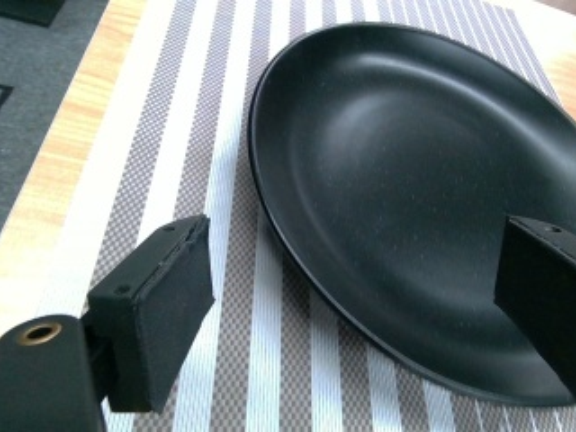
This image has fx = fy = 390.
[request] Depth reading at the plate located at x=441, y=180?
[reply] Around 205mm.
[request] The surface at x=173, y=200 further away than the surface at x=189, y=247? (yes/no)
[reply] yes
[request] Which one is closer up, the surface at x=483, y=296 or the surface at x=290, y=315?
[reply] The surface at x=290, y=315 is closest.
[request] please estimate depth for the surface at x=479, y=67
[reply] 235mm, roughly.
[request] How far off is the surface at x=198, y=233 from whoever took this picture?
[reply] 89mm from the camera.
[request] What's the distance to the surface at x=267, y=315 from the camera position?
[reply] 148mm from the camera.
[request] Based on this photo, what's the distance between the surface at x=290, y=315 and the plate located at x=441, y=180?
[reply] ~114mm
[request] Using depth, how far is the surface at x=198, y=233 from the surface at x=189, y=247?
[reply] Around 6mm.
